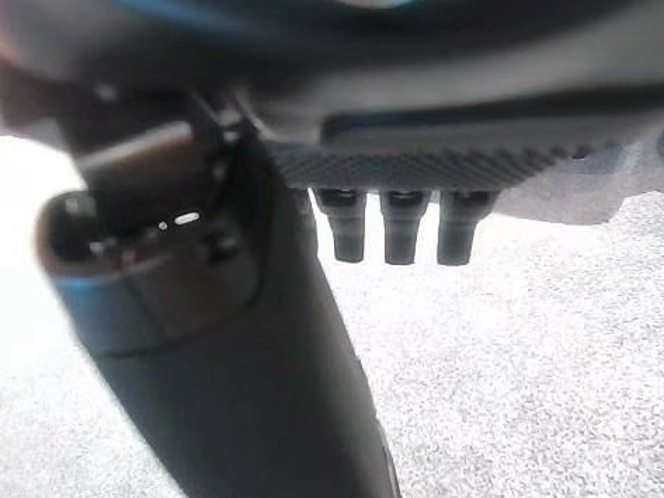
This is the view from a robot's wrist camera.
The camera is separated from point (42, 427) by 0.621 m.
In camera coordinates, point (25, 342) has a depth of 0.774 m.
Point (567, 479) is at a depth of 0.352 m.
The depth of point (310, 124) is 0.059 m.
